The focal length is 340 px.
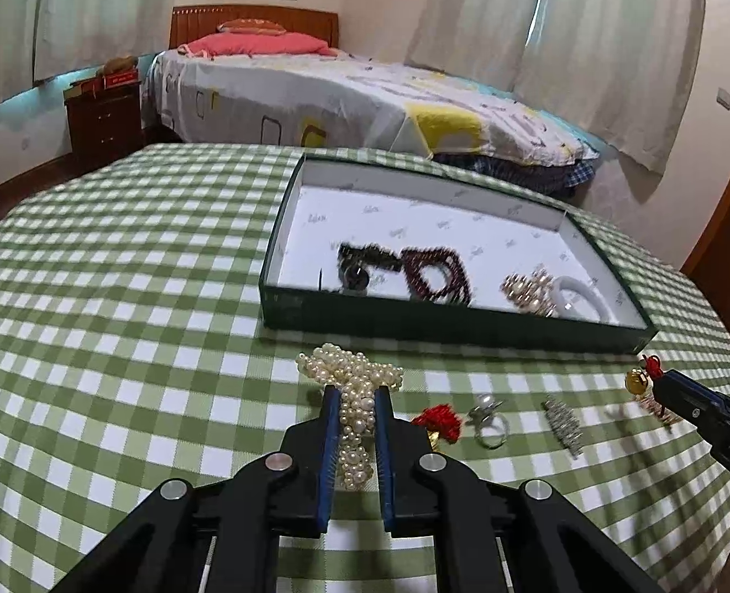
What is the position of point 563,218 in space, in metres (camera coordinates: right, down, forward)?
(0.253, -0.102, 0.374)

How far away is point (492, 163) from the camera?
0.726 m

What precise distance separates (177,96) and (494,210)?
1.523m

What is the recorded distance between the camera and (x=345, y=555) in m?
0.112

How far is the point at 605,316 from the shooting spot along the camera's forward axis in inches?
10.40

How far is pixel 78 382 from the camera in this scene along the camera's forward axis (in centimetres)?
13.8

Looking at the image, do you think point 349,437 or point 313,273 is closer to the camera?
point 349,437

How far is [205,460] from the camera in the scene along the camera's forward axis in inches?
5.16

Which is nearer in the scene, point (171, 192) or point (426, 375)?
point (426, 375)

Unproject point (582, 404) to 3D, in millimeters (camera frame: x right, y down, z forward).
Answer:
(152, 73, 193)

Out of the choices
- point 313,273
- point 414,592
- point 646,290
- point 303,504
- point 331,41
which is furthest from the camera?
point 331,41

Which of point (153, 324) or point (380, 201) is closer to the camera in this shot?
point (153, 324)

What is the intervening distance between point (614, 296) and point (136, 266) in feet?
1.421

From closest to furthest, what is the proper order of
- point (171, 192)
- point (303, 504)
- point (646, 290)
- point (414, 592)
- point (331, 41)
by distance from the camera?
point (303, 504)
point (414, 592)
point (171, 192)
point (646, 290)
point (331, 41)

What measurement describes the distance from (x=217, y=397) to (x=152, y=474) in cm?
5.4

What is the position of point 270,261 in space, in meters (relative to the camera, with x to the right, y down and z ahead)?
(-0.056, -0.021, 0.197)

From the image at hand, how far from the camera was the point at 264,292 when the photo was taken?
0.176 metres

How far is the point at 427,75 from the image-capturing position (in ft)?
4.900

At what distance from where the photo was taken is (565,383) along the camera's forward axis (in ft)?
0.672

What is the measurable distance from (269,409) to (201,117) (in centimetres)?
127.4

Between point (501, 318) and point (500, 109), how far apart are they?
1.166 metres

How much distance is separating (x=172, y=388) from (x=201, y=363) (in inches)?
0.88

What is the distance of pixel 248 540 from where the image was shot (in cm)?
4.7
